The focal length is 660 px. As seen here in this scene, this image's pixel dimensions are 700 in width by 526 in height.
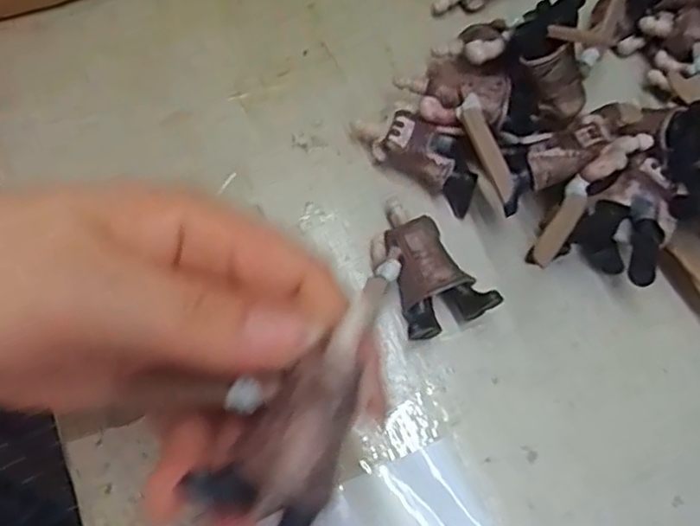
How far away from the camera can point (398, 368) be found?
263 millimetres

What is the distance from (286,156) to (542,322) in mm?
132

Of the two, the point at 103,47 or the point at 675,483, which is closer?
the point at 675,483

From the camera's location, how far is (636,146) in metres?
0.258

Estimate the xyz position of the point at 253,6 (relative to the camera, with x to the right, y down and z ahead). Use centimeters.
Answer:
(-4.7, -12.4, 31.9)

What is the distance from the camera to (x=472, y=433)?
0.837ft

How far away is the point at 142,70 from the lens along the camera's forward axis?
12.20 inches

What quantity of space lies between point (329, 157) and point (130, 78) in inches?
4.04

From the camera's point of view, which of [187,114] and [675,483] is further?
[187,114]

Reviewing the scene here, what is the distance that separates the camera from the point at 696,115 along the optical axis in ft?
0.808

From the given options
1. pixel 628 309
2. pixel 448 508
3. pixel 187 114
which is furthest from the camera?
pixel 187 114

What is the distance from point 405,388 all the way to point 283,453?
0.377ft

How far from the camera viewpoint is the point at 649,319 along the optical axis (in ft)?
0.884

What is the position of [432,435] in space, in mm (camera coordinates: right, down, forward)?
(32, 67, 255)

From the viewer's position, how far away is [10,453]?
369 millimetres

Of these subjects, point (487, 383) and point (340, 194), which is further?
point (340, 194)

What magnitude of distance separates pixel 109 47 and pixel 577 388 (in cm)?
26.2

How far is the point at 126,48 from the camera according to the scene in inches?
12.47

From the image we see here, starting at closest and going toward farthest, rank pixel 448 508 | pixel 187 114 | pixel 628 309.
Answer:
pixel 448 508
pixel 628 309
pixel 187 114

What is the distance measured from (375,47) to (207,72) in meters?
0.079

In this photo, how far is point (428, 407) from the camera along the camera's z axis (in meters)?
0.258

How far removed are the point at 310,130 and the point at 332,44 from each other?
0.048 m

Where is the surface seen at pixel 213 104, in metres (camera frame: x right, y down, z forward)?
(-0.063, -0.073, 0.302)
